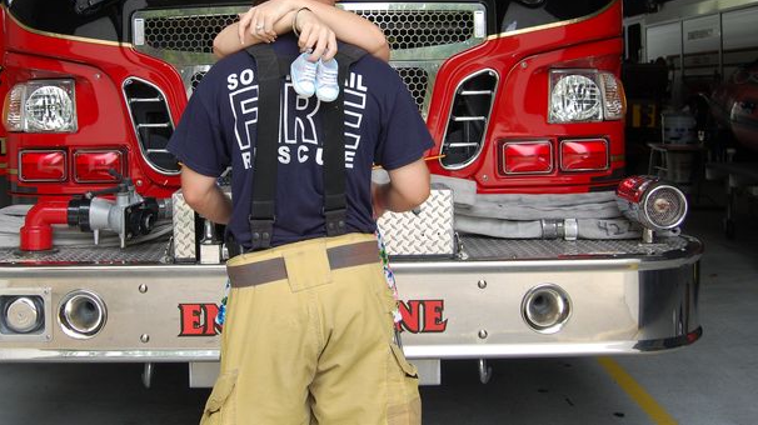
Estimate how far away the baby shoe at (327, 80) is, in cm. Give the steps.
Edges: (326, 60), (328, 102)
Physical size across the line of sight ≈ 9.2 cm
Size in pixels = √((328 - 326)² + (102 - 60)²) = 42 px
Focal length ≈ 1000 px
Distance = focal length × physical size / size in pixels = 1000 × 9.2 / 42 = 219.0 cm
